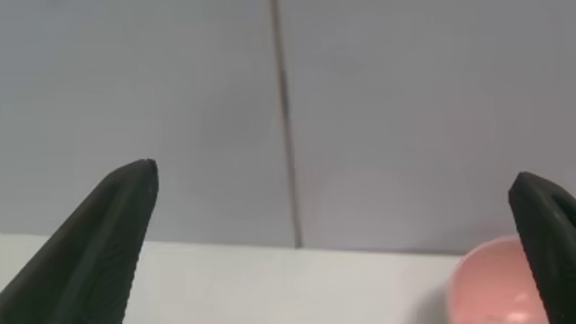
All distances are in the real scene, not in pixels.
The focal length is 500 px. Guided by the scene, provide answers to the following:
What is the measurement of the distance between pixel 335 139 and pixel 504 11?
159 millimetres

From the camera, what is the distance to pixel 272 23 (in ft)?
1.200

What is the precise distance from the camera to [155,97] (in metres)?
0.420

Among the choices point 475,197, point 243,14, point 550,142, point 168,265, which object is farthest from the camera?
point 168,265

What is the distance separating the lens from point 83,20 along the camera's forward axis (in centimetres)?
38.3

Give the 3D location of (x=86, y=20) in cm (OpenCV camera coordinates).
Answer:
(-15.1, -10.6, 38.3)

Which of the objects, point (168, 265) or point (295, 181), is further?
point (168, 265)

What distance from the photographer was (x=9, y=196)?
523mm

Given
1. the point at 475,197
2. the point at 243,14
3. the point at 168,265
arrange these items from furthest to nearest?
the point at 168,265 > the point at 475,197 > the point at 243,14

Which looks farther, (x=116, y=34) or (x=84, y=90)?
(x=84, y=90)

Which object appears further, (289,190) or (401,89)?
(289,190)

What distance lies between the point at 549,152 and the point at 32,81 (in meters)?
0.435

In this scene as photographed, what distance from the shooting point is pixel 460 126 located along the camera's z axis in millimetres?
401

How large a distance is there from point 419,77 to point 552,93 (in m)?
0.100

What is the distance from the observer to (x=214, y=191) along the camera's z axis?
48.2 centimetres

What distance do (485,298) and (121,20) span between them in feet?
1.204

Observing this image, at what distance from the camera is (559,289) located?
0.314ft

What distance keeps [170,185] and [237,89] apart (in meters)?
0.135

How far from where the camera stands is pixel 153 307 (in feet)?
1.575

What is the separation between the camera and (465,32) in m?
0.352

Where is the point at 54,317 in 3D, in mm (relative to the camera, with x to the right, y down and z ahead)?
(-37, 25, 77)

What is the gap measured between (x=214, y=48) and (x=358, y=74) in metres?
0.110

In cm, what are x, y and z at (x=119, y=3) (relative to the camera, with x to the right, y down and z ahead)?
(-12.2, -11.4, 37.1)
